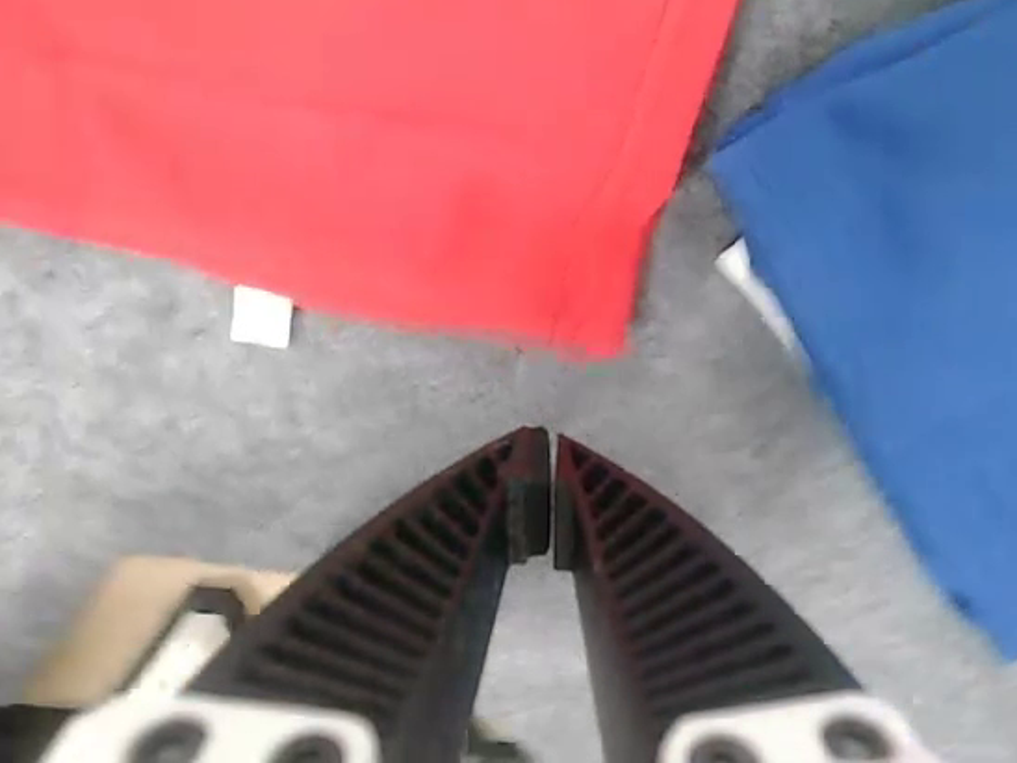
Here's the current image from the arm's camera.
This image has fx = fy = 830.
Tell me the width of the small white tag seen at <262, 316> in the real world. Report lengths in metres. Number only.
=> 0.015
